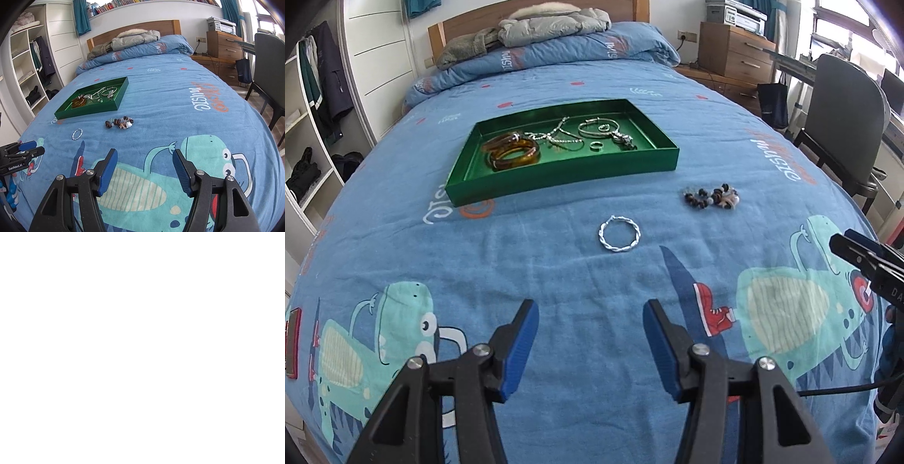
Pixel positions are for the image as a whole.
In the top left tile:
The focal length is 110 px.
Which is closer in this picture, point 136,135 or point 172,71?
point 136,135

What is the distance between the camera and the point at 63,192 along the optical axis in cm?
4.7

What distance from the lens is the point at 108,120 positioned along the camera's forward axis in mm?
289

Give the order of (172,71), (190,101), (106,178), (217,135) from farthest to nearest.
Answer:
(172,71), (190,101), (217,135), (106,178)

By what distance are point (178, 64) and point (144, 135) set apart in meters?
0.633

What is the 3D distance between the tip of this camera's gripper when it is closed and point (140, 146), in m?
0.086

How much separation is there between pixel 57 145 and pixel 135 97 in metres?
0.303

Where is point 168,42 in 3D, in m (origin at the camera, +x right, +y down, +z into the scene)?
(0.280, -0.929, 1.017)

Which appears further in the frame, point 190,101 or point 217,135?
point 190,101

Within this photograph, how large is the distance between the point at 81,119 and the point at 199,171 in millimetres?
363

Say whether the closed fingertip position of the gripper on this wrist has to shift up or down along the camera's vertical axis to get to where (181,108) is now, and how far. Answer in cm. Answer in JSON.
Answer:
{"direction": "up", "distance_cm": 7.2}

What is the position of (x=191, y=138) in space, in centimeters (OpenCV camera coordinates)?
(9.1, 3.3, 20.2)

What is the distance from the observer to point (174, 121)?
0.246 metres

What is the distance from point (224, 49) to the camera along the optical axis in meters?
0.975

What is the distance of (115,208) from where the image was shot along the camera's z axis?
131mm

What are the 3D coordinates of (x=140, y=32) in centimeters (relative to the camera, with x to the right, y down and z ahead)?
(-6.7, -115.7, 108.7)

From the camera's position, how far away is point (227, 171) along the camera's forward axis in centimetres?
13.5

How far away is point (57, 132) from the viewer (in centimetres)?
30.4

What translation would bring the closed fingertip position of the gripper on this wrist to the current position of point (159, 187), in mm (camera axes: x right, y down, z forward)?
(21, 67, 20)

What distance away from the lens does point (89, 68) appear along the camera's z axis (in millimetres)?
1217

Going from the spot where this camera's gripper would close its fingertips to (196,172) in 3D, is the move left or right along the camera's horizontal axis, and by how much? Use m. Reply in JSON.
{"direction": "right", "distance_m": 0.039}

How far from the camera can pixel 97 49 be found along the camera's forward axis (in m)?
1.110

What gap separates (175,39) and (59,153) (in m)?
1.476

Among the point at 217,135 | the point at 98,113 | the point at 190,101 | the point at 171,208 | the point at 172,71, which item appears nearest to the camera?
the point at 171,208

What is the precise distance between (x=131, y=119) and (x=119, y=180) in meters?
0.155

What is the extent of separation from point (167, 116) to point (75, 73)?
1.635 m
